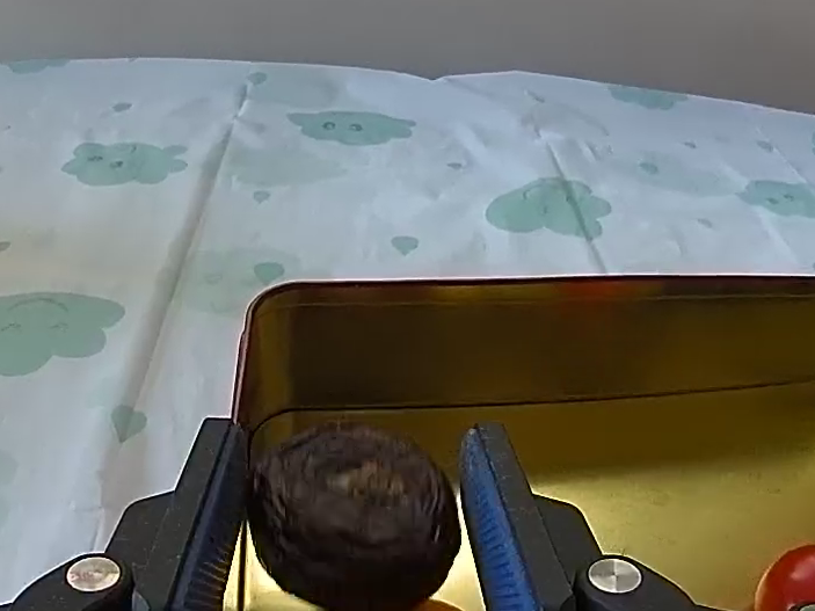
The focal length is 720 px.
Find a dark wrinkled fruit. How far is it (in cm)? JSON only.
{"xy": [355, 528], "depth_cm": 9.8}
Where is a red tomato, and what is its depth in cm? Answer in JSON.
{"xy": [812, 574], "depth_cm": 13.3}
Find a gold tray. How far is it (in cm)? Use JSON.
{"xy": [722, 422], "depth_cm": 20.7}
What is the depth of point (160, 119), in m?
0.37
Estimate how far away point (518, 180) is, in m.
0.34
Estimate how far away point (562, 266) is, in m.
0.28
